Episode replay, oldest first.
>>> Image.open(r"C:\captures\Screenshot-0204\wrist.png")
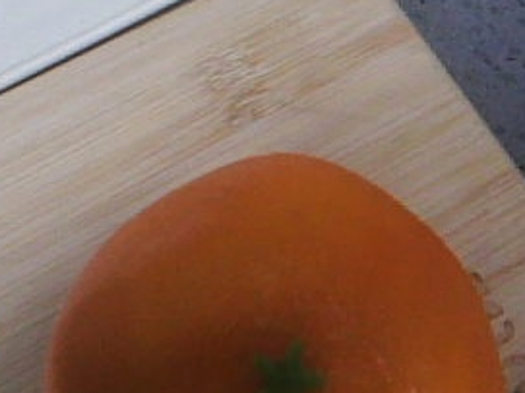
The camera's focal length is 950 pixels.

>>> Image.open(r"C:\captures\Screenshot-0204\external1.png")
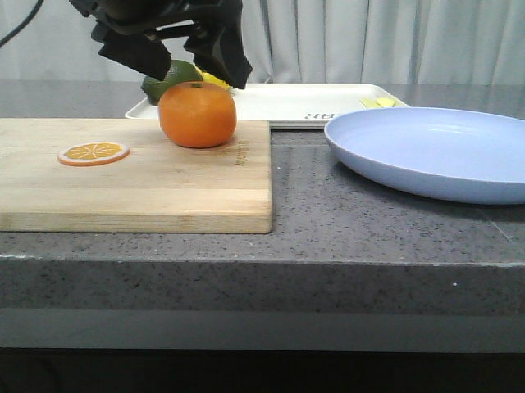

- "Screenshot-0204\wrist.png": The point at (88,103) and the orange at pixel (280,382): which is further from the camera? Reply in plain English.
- The point at (88,103) is the farther one.
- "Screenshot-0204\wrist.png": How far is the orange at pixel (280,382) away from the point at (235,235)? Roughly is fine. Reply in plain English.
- It comes to 2 cm.
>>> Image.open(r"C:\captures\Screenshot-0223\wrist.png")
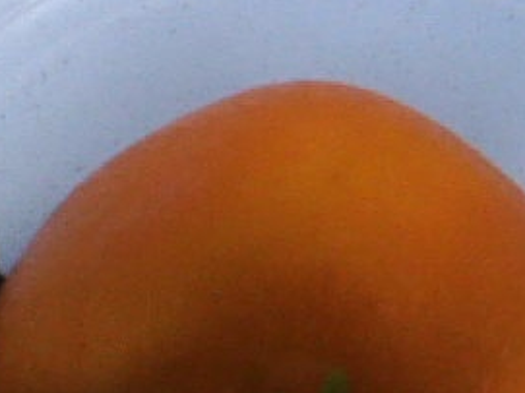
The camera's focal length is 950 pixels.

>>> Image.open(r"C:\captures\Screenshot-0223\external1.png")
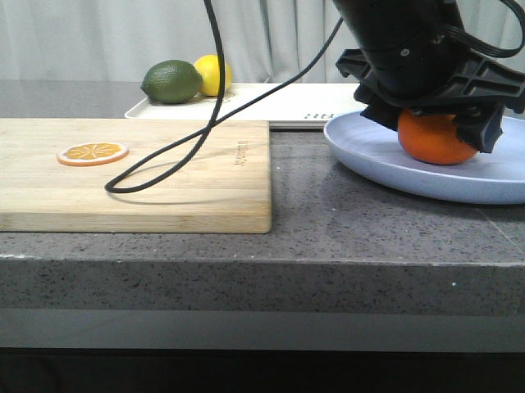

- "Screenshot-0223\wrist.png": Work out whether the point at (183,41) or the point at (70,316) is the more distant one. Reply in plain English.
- The point at (183,41).
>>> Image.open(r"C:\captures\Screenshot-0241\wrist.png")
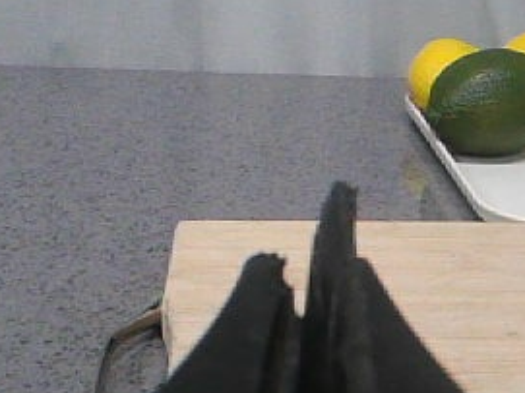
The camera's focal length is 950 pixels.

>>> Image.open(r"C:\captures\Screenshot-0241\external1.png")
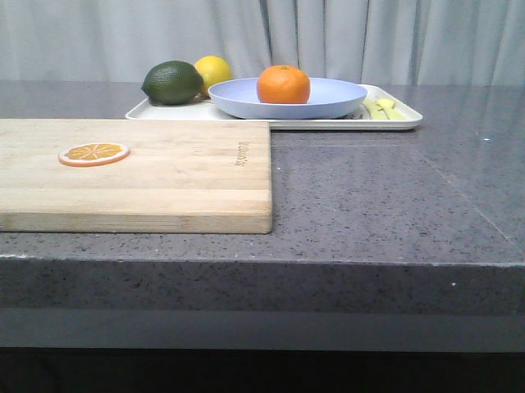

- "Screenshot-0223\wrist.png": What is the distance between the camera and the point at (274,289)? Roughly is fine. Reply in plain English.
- It's roughly 9 cm from the lens.
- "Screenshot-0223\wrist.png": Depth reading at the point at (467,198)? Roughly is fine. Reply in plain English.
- About 10 cm.
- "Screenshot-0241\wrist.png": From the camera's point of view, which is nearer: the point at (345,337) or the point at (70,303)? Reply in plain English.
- The nearer one is the point at (345,337).
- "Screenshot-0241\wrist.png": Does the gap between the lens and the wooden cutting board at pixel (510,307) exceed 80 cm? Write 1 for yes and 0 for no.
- 0
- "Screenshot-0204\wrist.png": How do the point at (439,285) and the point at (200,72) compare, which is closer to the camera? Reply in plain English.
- The point at (439,285) is closest.
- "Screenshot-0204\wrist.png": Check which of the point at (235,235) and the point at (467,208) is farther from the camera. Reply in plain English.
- Probably the point at (467,208).
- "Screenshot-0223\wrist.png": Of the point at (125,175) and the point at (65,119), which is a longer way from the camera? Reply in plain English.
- The point at (65,119).
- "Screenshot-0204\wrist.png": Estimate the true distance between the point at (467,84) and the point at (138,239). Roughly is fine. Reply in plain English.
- 11 cm or so.
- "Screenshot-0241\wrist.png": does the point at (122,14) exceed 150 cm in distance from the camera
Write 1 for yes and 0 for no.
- 0
